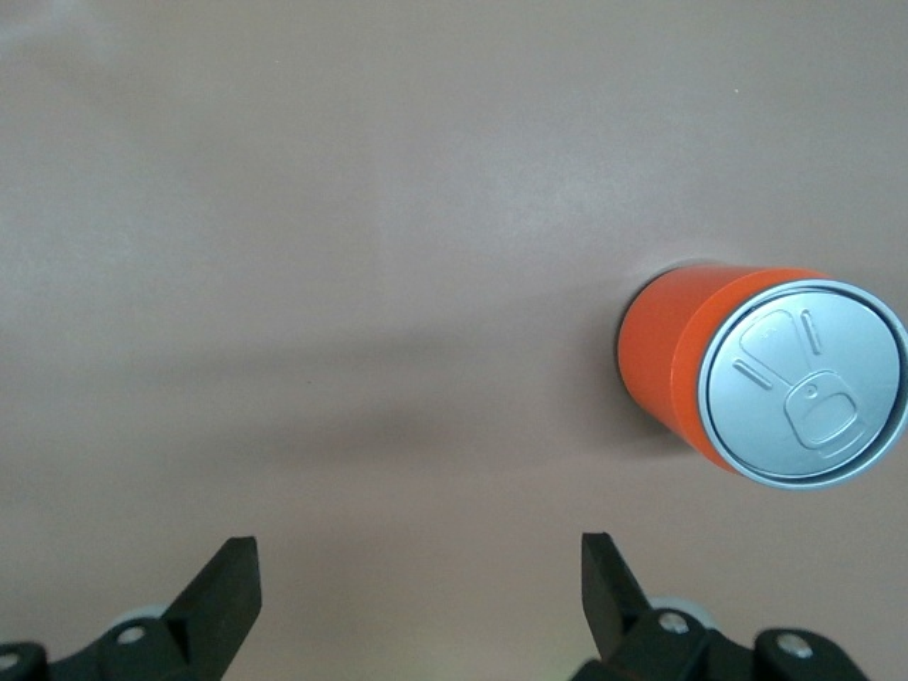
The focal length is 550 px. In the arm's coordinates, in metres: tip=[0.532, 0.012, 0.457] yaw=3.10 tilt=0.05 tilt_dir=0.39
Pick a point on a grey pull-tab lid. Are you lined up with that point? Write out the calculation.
Grey pull-tab lid: at (805, 369)
Spot straight below the gripper: (463, 339)
Gap right in the image ≈ 0.265 m
Gap up in the image ≈ 0.002 m
Image right, in the arm's axes = (cos(yaw), sin(yaw)) = (cos(3.10), sin(3.10)) = (-0.999, 0.042)
Image up, in the arm's axes = (-sin(yaw), cos(yaw)) = (-0.042, -0.999)
Move = gap right × image right + gap up × image up = 0.265 × (-0.999, 0.042) + 0.002 × (-0.042, -0.999) = (-0.265, 0.009) m
Goal = tip + move = (0.532, 0.012) + (-0.265, 0.009) = (0.267, 0.021) m
Distance to move = √((-0.265)² + 0.009²) = 0.265 m
Lined up (within 0.02 m)? 0.265 ≥ 0.02, so no
